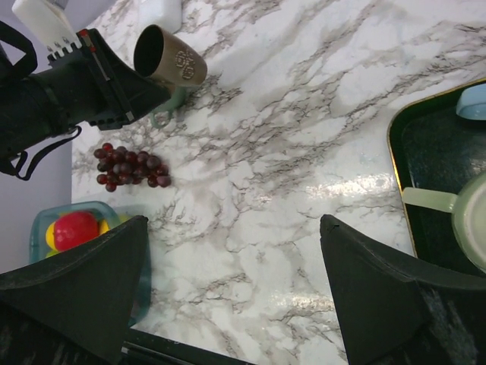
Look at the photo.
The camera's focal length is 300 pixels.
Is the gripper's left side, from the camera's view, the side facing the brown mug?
yes
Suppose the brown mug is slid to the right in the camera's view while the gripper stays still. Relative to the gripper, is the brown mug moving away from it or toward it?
toward it
